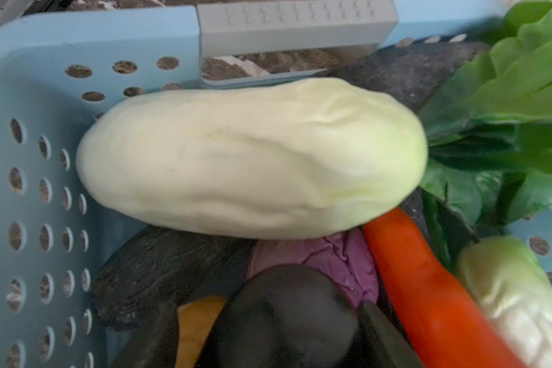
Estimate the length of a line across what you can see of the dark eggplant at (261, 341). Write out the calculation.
Real size ≈ 3.9 cm
Endpoints: (206, 341), (363, 341)
Size in the image = 363 − 206 = 157 px
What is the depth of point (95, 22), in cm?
9.6
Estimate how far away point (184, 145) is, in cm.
9.4
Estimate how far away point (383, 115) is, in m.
0.094
